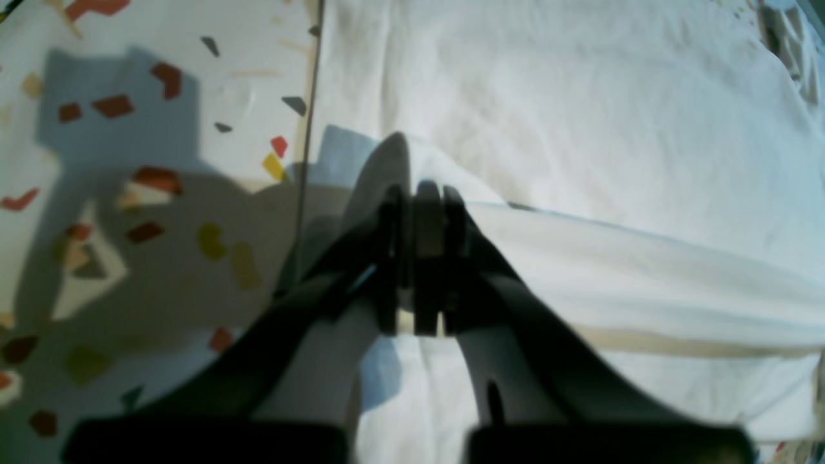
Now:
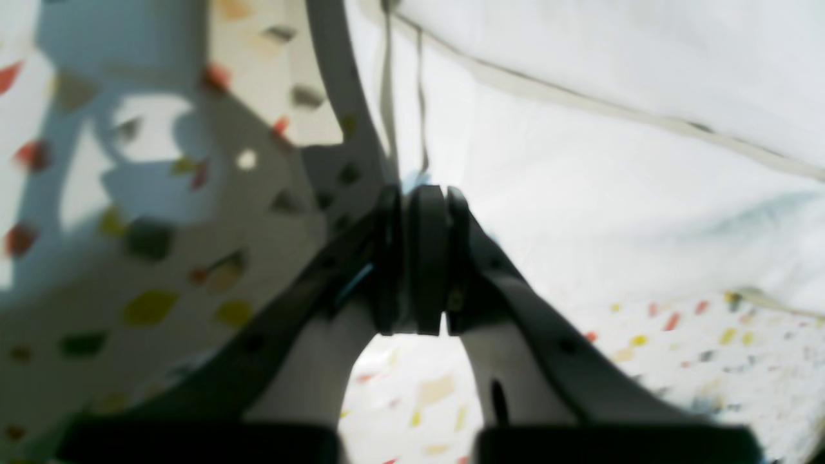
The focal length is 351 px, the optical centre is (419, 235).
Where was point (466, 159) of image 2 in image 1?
[436, 386]
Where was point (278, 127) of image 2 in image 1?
hidden
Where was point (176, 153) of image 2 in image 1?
hidden
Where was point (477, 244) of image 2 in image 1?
on the gripper
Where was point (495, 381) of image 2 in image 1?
on the gripper
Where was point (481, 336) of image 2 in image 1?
on the gripper
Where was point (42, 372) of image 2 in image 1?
out of view
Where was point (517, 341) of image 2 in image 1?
on the gripper
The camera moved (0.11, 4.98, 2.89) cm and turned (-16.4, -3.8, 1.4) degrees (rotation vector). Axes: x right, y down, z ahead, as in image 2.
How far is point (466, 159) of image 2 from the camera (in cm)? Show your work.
Same point in image 1: (436, 386)
Lens distortion: small
With the camera's turn undone = (436, 386) rotated by (16.4, 3.8, -1.4) degrees = (460, 277)
Parallax in y = 277 - 159 = 118 px
Pixels from centre = 277 - 235 = 42 px
Depth = (focal length * move down - pixels from centre * move ahead) / parallax = (351 * 4.98 - 42 * 2.89) / 118 = (1747.98 - 121.38) / 118 = 1626.6 / 118 = 13.8 cm
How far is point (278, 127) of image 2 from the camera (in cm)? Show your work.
Same point in image 1: hidden, so can't triangulate
Depth by eye: about 11.8 cm
